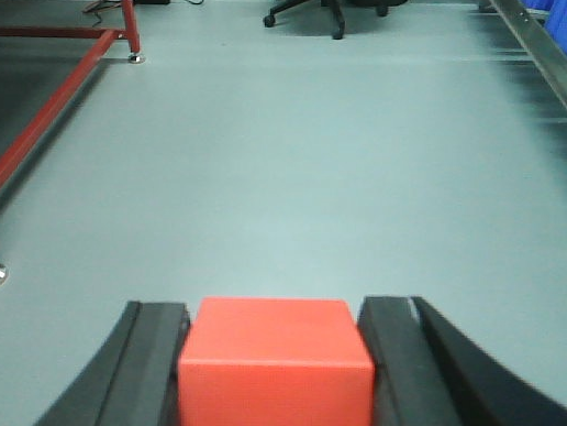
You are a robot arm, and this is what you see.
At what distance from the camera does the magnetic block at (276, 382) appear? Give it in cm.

9.7 centimetres

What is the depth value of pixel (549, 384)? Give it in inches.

47.5 inches

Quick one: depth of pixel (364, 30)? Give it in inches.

102.8 inches

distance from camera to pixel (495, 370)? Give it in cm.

9.4 centimetres

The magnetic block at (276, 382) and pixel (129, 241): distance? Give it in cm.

153.4 centimetres

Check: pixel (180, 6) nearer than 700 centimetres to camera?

Yep

